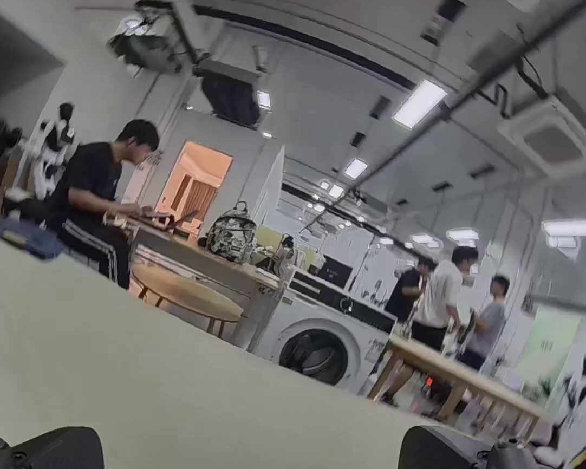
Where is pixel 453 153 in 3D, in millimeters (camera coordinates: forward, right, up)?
(7342, 4189, 2201)

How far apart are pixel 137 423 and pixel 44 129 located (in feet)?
12.13

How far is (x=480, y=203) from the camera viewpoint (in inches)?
283.19

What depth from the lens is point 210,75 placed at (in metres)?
4.97

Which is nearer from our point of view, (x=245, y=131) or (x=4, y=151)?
(x=4, y=151)

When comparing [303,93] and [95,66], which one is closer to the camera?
[95,66]

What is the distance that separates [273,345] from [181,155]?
5949 mm

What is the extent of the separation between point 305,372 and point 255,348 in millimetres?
295

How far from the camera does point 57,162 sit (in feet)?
9.60

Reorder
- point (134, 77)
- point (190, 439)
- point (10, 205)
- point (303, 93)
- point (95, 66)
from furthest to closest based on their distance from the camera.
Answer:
point (303, 93)
point (134, 77)
point (95, 66)
point (10, 205)
point (190, 439)

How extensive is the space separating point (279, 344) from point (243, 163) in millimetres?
5469

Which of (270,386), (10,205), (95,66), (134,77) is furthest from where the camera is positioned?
(134,77)

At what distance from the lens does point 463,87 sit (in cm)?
343.1

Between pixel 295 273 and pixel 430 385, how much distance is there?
11.940 feet

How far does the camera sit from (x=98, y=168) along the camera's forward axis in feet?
4.59

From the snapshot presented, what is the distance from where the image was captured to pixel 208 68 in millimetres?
4900

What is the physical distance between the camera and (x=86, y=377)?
0.37 m

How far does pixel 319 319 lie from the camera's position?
1429 millimetres

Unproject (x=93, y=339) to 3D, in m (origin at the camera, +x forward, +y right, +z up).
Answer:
(0.492, -0.388, -0.197)

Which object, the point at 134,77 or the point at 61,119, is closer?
the point at 61,119

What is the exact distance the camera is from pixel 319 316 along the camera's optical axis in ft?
4.68

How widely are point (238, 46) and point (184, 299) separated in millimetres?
6814

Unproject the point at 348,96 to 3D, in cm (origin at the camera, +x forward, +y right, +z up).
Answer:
(733.8, 145.5, 347.9)
